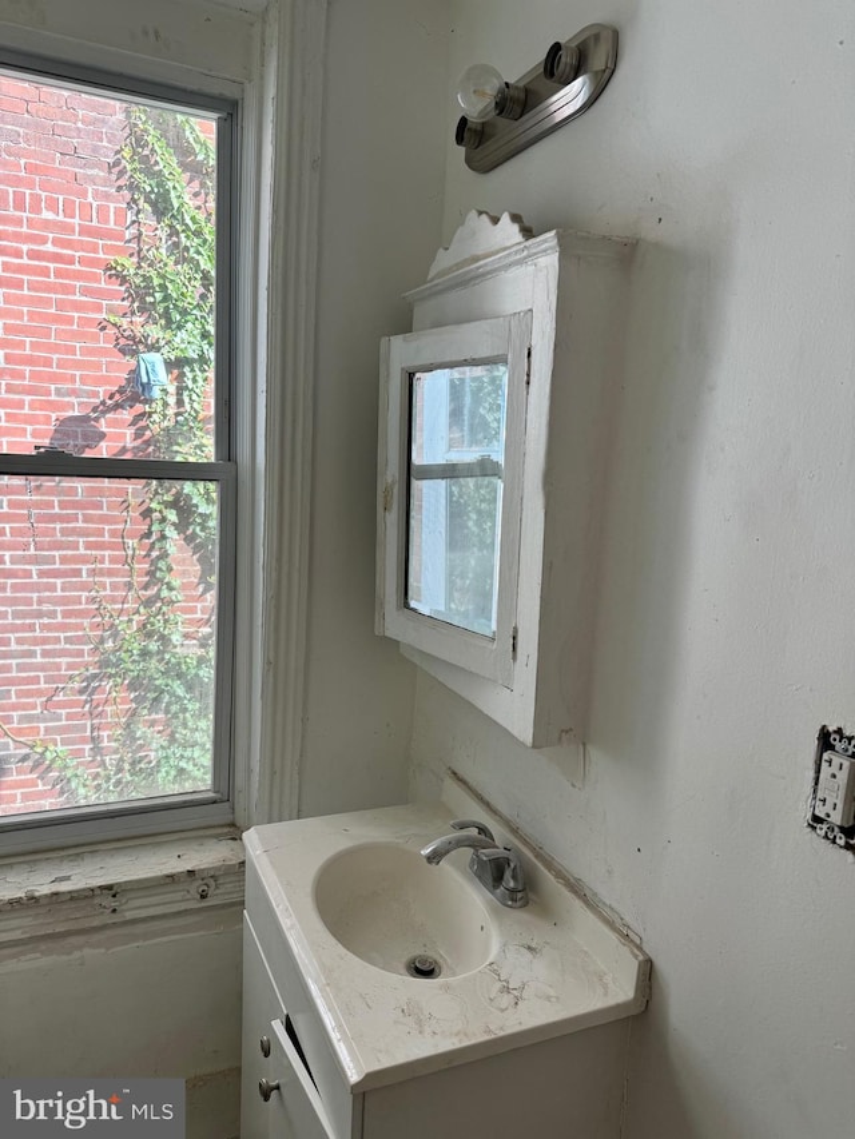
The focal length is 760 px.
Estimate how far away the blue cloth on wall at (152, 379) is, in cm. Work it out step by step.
Edges: (152, 352), (152, 400)
Physical size: about 9.8 cm
Size in the image = 400 - 352 = 48 px
Distance = focal length * physical size / size in the image = 760 * 9.8 / 48 = 155.2 cm
